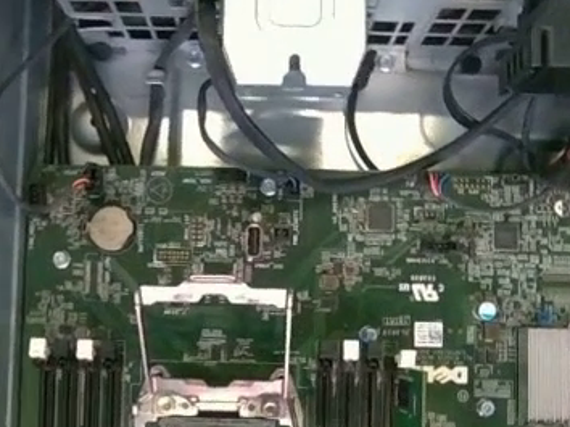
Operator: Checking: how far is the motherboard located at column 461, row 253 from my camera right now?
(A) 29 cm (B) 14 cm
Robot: A
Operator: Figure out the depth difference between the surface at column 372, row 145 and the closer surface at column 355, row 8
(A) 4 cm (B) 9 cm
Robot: B
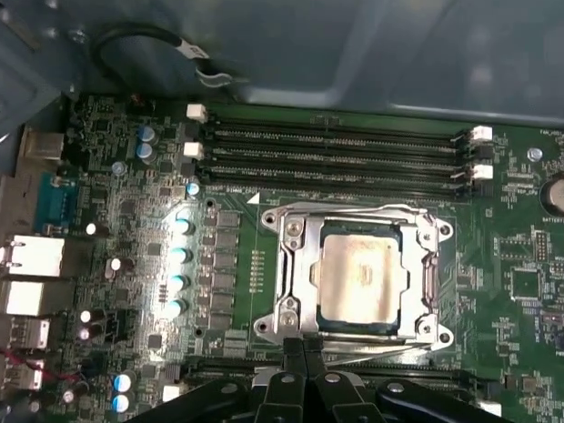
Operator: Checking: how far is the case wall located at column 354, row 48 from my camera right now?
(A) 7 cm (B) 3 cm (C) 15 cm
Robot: C
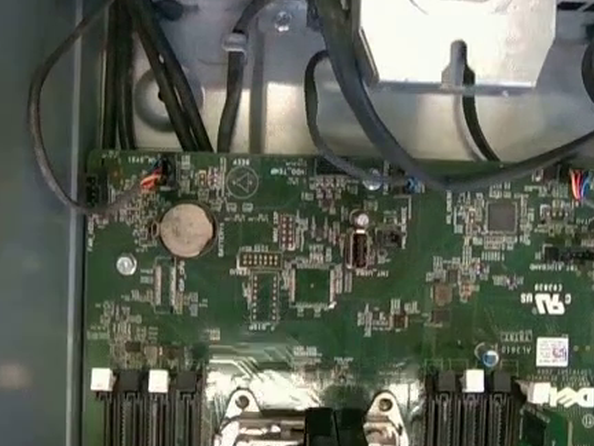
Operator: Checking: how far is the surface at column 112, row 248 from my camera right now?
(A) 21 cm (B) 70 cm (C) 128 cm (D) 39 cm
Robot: A
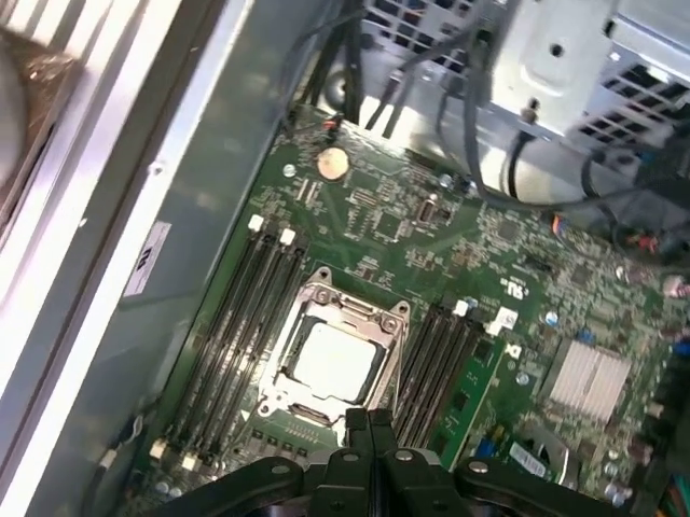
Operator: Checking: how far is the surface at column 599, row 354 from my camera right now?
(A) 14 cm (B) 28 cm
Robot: B
